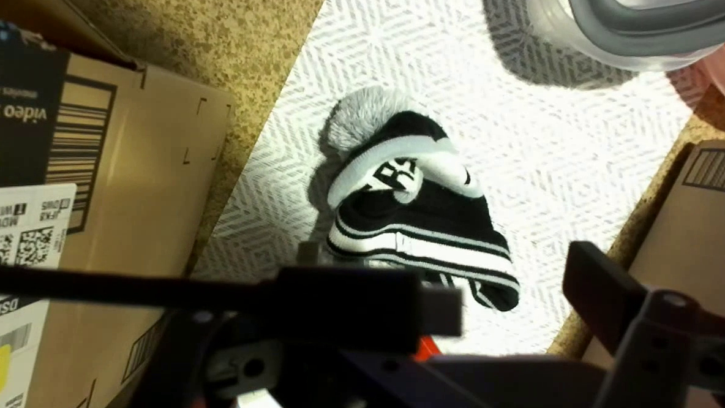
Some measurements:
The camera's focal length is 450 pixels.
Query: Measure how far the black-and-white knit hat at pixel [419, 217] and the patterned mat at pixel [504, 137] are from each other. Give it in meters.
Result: 0.123
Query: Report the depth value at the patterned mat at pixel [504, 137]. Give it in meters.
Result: 0.441
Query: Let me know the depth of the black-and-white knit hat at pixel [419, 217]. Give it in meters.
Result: 0.402
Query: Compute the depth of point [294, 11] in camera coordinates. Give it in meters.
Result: 0.414
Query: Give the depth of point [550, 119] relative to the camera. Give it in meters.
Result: 0.440
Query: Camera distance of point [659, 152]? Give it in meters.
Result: 0.451
